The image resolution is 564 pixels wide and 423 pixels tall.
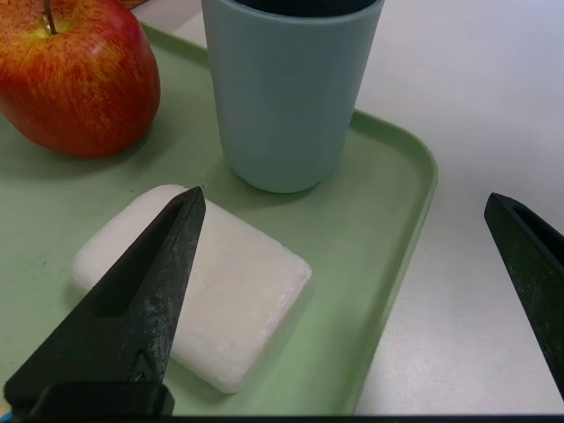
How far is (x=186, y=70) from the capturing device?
0.890 feet

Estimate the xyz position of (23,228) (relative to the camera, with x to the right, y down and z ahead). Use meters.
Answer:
(-0.124, 0.008, 0.193)

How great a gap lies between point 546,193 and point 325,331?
170mm

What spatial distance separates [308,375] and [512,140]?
0.212m

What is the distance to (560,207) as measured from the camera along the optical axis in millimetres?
218

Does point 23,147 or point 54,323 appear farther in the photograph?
point 23,147

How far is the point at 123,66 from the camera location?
17.9 cm

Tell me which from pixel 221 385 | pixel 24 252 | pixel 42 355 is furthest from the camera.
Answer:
pixel 24 252

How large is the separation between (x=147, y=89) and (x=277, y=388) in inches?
6.15

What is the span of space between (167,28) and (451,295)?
10.98 inches

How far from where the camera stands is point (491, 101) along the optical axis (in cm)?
27.5

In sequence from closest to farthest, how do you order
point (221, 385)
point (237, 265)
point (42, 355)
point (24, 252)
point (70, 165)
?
point (42, 355), point (221, 385), point (237, 265), point (24, 252), point (70, 165)

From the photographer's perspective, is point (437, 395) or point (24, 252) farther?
point (24, 252)

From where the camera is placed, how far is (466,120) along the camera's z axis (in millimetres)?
260

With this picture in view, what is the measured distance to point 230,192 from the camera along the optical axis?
212mm

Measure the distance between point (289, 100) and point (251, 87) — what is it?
0.050 feet

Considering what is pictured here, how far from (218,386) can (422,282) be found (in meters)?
0.109

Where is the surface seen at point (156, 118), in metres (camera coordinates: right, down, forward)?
(-0.077, -0.058, 0.242)

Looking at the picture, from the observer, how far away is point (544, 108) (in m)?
0.274

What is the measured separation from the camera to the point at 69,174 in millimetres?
214

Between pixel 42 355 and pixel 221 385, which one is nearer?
pixel 42 355

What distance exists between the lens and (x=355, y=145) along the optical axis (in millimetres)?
239

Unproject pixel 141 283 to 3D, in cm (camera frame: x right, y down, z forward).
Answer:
(-3.0, 1.6, 8.5)
